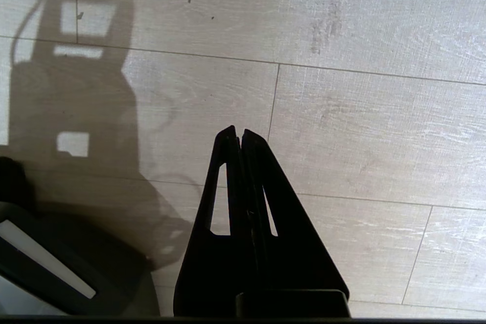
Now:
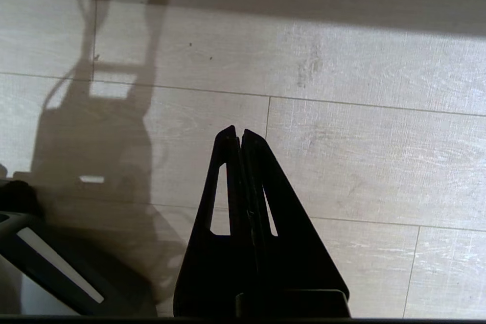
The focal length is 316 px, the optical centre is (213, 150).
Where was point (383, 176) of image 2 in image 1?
[399, 153]
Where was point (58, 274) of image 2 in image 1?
[43, 272]
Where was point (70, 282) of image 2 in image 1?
[56, 279]
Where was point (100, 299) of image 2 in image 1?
[91, 294]
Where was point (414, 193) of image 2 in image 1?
[430, 171]
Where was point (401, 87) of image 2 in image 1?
[430, 55]
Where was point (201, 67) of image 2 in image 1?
[201, 28]
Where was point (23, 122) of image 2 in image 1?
[2, 91]
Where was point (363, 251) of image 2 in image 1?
[370, 230]
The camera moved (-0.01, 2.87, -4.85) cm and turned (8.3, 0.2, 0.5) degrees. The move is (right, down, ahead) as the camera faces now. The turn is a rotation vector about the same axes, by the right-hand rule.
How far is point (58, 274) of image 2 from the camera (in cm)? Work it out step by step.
In image 1: (43, 272)
Lens distortion: small
With the camera's turn undone = (43, 272) rotated by (-8.3, -0.2, -0.5) degrees = (31, 330)
Disparity in y = 330 - 274 = 56 px
Pixels from centre = 330 - 150 = 180 px
Depth = (focal length × move down - pixels from centre × move ahead) / disparity = (316 × 2.87 - 180 × (-4.85)) / 56 = (906.92 - (-873)) / 56 = 1779.92 / 56 = 31.8 cm
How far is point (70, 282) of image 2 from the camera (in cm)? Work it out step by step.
In image 1: (56, 279)
Lens distortion: small
With the camera's turn undone = (56, 279) rotated by (-8.3, -0.2, -0.5) degrees = (44, 338)
Disparity in y = 338 - 282 = 56 px
Pixels from centre = 338 - 150 = 188 px
Depth = (focal length × move down - pixels from centre × move ahead) / disparity = (316 × 2.87 - 188 × (-4.85)) / 56 = (906.92 - (-911.8)) / 56 = 1818.72 / 56 = 32.5 cm
